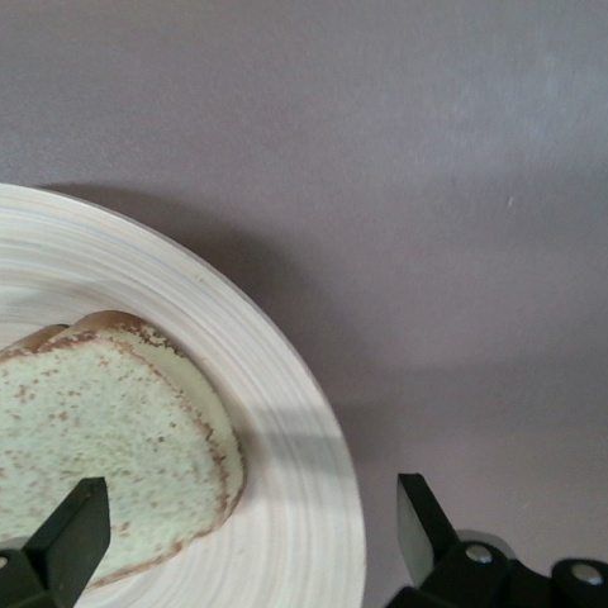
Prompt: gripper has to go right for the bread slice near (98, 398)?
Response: No

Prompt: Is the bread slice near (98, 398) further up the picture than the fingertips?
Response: Yes

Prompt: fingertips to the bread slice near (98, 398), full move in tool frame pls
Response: Left: 2.4 inches, up: 0.9 inches and forward: 1.0 inches

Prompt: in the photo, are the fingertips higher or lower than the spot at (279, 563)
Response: Higher

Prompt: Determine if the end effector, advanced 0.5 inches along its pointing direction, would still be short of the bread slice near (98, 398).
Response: Yes

